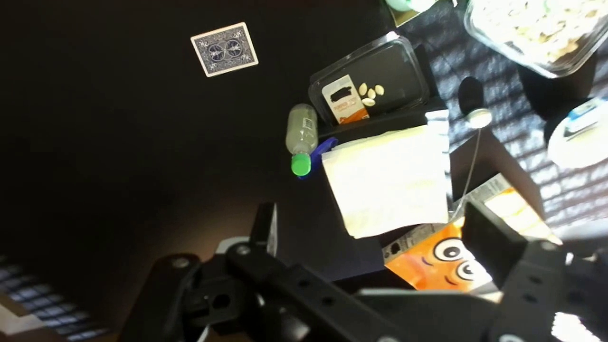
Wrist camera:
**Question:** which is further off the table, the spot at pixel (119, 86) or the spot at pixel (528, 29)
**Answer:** The spot at pixel (528, 29).

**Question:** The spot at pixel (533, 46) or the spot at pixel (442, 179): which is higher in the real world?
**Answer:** The spot at pixel (442, 179).

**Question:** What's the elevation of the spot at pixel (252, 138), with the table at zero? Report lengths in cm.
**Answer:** About 0.0 centimetres.

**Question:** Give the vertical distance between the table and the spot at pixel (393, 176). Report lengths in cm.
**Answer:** About 9.5 centimetres.

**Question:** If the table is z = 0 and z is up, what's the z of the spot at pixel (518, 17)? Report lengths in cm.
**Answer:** About 3.9 centimetres.

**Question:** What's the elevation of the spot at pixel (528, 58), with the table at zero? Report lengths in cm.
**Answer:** About 5.3 centimetres.

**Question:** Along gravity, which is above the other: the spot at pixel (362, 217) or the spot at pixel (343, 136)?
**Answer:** The spot at pixel (362, 217).

